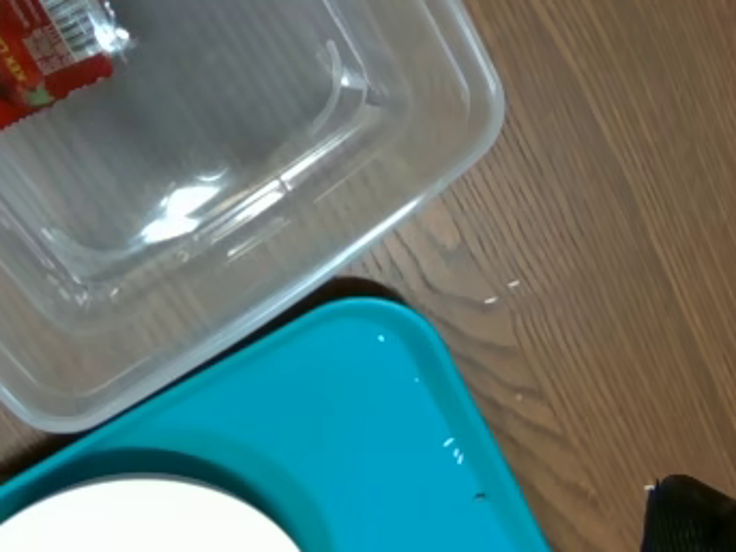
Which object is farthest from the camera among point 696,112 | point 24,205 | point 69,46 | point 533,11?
point 696,112

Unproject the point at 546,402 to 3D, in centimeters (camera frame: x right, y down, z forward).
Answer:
(9.6, 6.9, 39.0)

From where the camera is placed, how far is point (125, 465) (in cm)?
33.1

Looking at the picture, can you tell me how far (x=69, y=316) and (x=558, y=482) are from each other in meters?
0.281

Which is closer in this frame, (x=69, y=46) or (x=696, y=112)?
(x=69, y=46)

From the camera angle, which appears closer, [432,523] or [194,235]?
[194,235]

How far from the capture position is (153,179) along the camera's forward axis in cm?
29.9

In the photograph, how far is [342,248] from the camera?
32.8 cm

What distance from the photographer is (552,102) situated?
34.4 cm

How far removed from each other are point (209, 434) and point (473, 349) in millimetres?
141

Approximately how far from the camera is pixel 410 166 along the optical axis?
1.077ft

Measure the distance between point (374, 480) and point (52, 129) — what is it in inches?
9.23

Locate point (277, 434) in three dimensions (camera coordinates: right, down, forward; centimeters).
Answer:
(-4.6, 7.9, 34.9)

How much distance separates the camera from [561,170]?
35.5cm

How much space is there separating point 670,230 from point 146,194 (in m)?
0.271

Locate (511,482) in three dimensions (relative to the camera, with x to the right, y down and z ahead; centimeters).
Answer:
(7.7, 11.2, 38.8)

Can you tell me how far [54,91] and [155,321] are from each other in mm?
111

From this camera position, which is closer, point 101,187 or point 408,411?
point 101,187

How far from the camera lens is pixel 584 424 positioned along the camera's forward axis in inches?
15.81

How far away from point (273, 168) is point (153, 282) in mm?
75

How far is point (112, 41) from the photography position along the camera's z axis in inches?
10.35

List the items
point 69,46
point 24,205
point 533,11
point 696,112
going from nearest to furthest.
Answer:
point 69,46, point 24,205, point 533,11, point 696,112

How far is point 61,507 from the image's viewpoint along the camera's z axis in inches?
12.40
